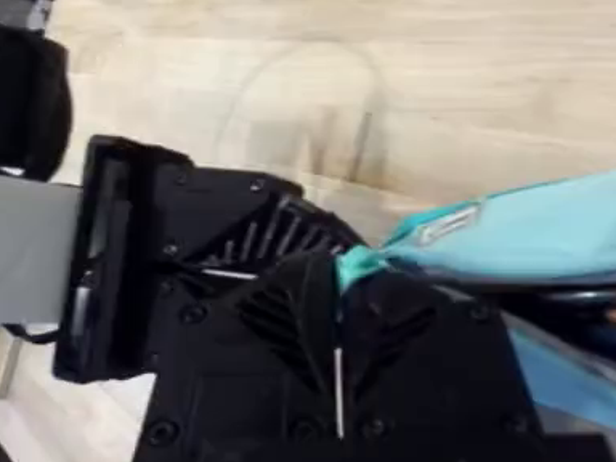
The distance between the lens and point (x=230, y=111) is 47 centimetres.
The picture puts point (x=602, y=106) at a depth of 27 centimetres.
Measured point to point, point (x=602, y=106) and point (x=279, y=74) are 24 centimetres apart.
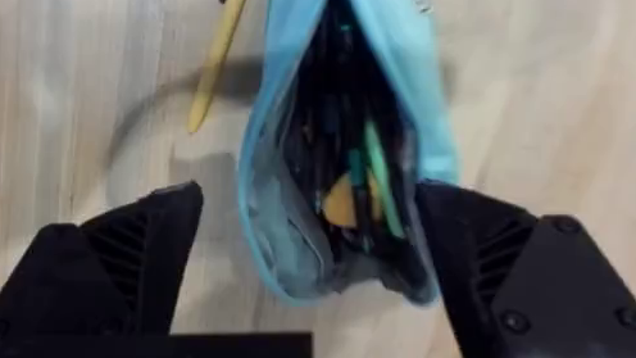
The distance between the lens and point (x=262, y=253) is 24 centimetres.
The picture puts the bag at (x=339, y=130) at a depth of 28 centimetres.
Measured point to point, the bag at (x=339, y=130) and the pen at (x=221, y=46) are 9 centimetres apart.
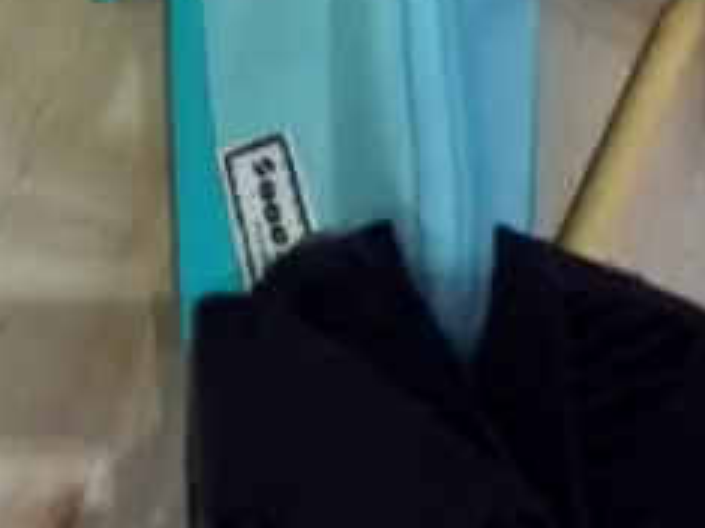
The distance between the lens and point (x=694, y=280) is 29 centimetres.
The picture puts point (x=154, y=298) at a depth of 26 centimetres.
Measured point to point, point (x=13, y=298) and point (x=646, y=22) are 18 centimetres apart.
